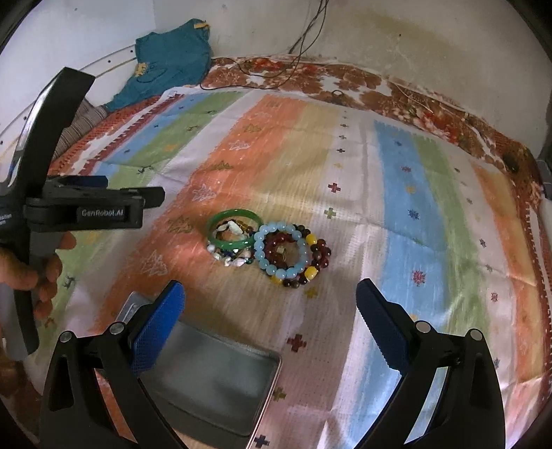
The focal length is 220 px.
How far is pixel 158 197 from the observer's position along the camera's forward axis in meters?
0.17

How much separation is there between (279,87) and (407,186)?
0.51 meters

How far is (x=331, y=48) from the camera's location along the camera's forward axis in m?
0.63

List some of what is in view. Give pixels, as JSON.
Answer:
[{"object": "pale blue bead bracelet", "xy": [281, 249]}]

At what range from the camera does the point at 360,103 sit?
1.841ft

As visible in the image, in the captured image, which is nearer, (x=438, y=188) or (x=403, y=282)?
(x=403, y=282)

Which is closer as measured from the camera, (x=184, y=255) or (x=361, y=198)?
(x=184, y=255)

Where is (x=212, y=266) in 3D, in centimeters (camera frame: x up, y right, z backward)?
(-5.0, -7.6, -24.6)

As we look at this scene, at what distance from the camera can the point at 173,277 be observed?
0.760ft

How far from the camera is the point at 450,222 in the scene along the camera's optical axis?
0.959 ft

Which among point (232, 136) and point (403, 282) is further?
point (232, 136)

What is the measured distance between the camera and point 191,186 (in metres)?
0.32

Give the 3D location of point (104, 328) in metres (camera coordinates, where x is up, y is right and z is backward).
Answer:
(-0.124, -0.204, -0.174)

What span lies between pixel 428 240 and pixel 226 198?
31.3 cm

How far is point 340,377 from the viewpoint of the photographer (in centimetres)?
16.2

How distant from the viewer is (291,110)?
0.49 meters

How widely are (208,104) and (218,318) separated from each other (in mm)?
550

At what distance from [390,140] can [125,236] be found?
1.870ft
